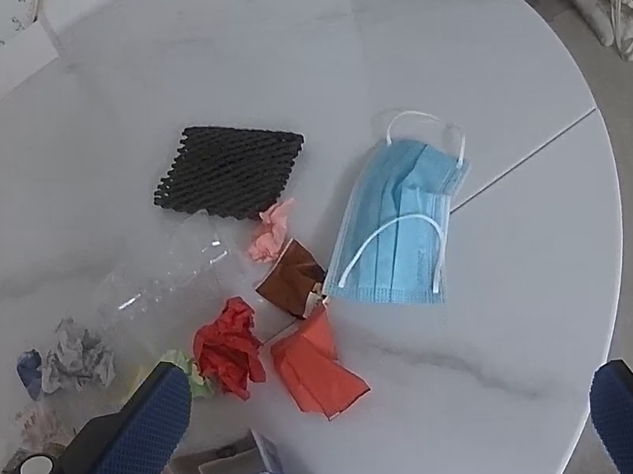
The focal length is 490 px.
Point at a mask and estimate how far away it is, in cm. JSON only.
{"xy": [392, 240], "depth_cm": 35.3}
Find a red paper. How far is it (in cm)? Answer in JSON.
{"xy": [227, 349], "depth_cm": 31.2}
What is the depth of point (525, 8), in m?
0.557
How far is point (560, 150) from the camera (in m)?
0.421
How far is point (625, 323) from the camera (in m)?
1.073
